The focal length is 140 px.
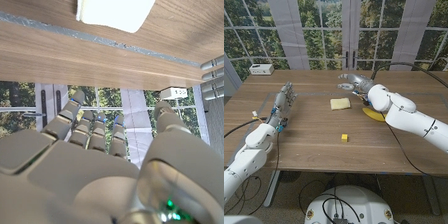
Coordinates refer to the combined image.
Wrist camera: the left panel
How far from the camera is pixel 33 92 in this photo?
471mm

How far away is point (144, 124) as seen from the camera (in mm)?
664

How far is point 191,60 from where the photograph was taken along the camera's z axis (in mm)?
444

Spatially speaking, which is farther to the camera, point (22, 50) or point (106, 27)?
point (22, 50)

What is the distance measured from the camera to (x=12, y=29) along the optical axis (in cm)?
25.3

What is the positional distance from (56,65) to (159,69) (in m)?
0.34

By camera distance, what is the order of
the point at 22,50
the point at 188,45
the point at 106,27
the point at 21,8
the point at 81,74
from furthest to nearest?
the point at 81,74
the point at 188,45
the point at 22,50
the point at 106,27
the point at 21,8

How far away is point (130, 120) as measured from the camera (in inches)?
24.88

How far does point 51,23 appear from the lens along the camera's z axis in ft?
0.81

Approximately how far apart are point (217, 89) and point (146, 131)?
1.235ft

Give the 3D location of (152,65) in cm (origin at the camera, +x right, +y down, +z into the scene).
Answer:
(13.4, -13.9, 45.0)

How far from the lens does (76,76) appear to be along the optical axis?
18.13 inches

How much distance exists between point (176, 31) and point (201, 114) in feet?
2.46

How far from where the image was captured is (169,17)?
0.854 feet

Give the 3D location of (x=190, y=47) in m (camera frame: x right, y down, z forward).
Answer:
(0.210, -0.161, 0.366)

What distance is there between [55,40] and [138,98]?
0.47 meters

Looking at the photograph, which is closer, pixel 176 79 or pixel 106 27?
pixel 106 27
